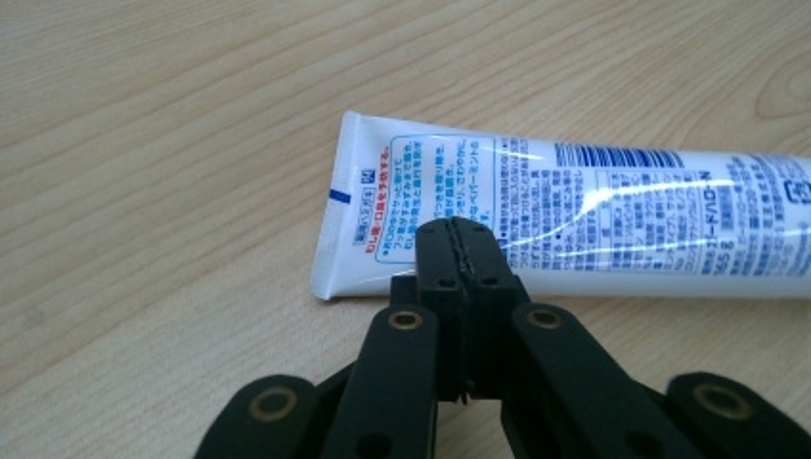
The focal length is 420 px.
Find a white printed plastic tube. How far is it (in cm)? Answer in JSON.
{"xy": [614, 220], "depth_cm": 11.4}
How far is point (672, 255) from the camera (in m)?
0.11
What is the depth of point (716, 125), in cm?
15.4
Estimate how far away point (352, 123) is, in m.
0.14
